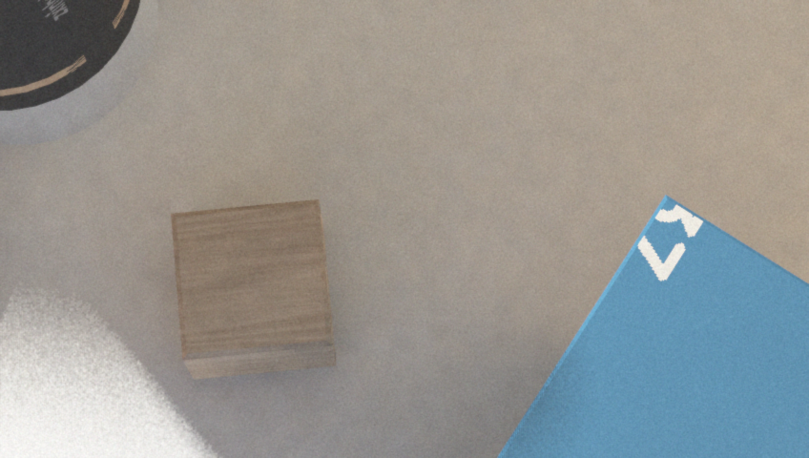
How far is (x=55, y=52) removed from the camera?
0.66 m

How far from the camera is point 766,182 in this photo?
72.9 centimetres

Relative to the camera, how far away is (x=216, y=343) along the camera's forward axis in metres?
0.68

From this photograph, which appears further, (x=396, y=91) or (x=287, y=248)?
(x=396, y=91)

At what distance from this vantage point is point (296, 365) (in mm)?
711

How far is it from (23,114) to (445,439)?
0.477ft

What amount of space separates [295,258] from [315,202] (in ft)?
0.05

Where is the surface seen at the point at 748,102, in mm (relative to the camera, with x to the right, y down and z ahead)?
(97, -36, 734)

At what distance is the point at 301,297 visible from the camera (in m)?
0.68

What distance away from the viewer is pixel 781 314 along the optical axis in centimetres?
52.1

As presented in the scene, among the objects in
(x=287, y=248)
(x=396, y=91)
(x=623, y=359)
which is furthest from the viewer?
(x=396, y=91)

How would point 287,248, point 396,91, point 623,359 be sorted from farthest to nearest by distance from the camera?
point 396,91 → point 287,248 → point 623,359

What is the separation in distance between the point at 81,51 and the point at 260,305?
8.1cm

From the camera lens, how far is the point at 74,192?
2.393ft

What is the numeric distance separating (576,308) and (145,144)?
130 millimetres

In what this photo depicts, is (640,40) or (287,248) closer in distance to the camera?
(287,248)

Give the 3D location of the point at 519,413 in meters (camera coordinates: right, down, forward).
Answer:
(0.032, 0.051, 0.717)

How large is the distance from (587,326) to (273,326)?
17.6 centimetres

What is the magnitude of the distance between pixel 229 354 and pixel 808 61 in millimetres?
188

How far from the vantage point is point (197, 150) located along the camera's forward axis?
2.400ft

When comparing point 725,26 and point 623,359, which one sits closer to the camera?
point 623,359

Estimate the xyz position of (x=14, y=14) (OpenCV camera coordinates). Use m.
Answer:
(-0.092, -0.051, 0.615)

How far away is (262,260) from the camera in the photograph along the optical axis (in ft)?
2.25
